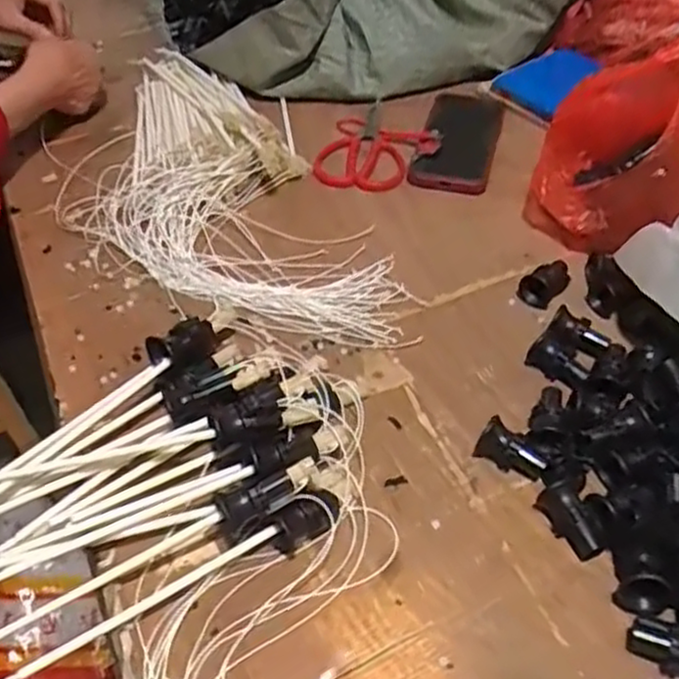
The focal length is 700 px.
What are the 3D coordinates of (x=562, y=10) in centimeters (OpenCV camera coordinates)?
(26.3, -38.8, 83.1)

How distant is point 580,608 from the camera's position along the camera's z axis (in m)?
0.425

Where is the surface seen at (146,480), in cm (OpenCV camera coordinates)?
(-12.7, 9.3, 46.3)

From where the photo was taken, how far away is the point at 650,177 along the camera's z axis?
573 mm

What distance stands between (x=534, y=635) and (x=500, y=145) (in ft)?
1.685

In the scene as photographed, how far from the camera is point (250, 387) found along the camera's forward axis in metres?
0.494

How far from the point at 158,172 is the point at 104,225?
71 millimetres

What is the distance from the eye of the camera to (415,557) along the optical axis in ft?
1.456

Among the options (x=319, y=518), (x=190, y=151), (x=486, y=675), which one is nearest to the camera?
(x=486, y=675)

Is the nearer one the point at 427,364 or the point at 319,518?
the point at 319,518

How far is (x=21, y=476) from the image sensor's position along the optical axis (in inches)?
17.57

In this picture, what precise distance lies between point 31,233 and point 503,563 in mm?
510

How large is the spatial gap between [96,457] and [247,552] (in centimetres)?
11.9

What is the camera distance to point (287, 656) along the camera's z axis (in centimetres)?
40.4

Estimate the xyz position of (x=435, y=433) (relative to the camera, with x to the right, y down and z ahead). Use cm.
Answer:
(7.0, 6.9, 51.2)

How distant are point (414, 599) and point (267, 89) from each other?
0.594 metres

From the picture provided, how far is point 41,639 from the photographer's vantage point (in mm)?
868

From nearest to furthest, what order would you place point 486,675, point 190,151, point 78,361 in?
point 486,675
point 78,361
point 190,151

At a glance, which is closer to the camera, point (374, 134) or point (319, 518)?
point (319, 518)

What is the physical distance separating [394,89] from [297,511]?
54.2 centimetres

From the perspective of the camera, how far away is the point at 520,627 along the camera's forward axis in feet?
1.365

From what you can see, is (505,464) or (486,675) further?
(505,464)

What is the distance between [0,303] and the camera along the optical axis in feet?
2.560
